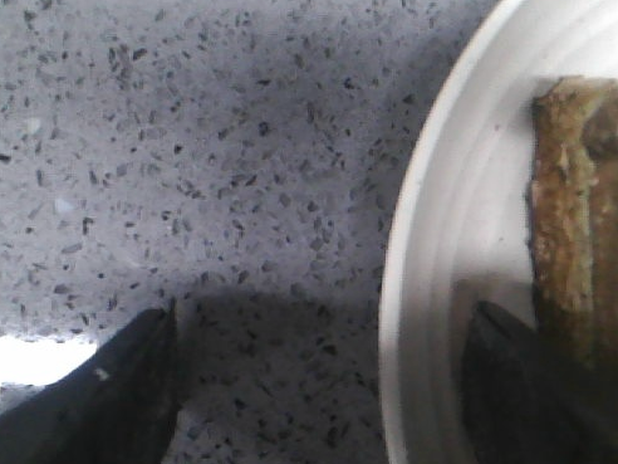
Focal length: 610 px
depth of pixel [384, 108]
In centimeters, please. 13.2cm.
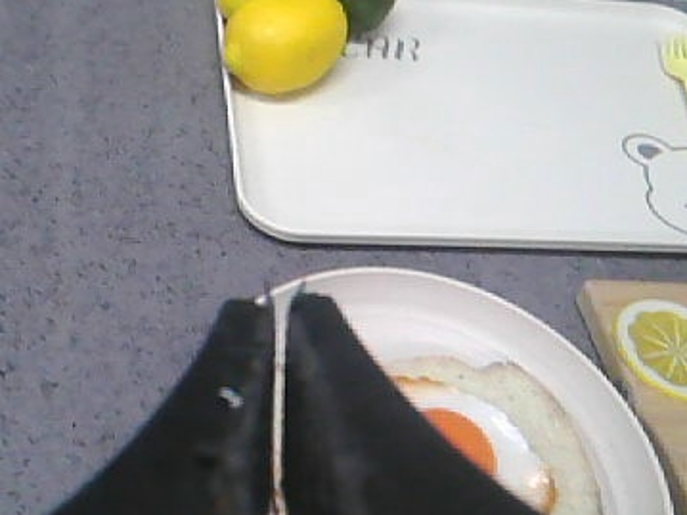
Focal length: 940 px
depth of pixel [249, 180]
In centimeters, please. 51.4cm.
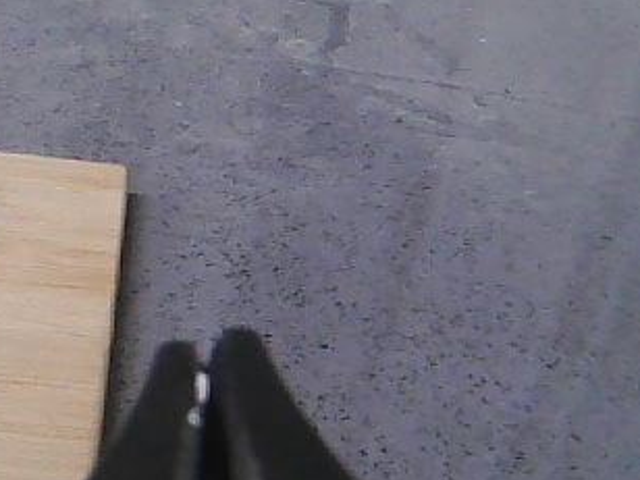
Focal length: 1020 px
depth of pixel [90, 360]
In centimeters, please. 32.5cm.
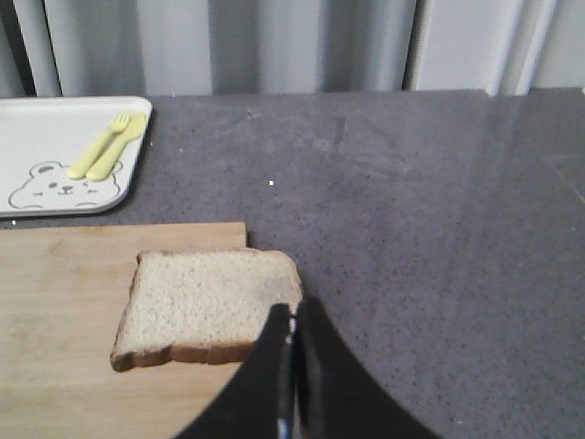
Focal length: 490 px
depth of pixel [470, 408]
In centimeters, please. 35.9cm.
